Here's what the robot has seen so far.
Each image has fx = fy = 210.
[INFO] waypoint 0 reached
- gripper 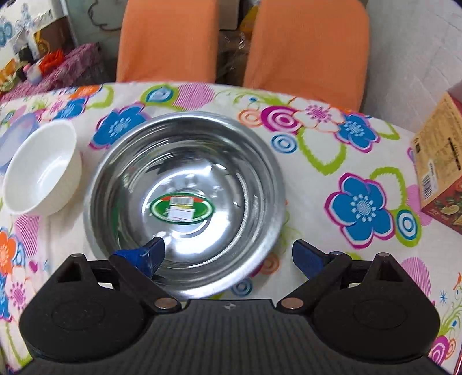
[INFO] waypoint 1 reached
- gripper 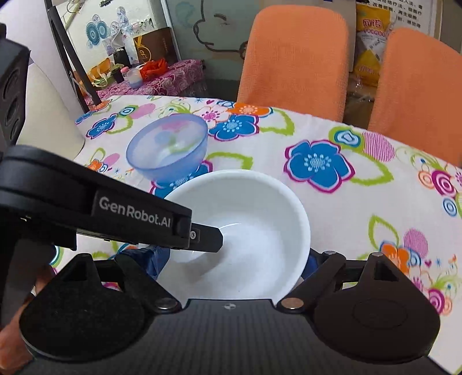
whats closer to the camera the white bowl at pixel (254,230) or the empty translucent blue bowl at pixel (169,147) The white bowl
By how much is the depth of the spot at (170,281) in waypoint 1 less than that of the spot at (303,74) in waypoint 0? 440 millimeters
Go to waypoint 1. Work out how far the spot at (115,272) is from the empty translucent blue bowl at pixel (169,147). Approx. 240 millimeters
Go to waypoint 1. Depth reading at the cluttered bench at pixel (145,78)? Approx. 1192 millimeters
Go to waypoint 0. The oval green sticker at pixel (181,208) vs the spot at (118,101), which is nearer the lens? The oval green sticker at pixel (181,208)
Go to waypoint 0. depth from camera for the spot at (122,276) Approx. 68 millimeters
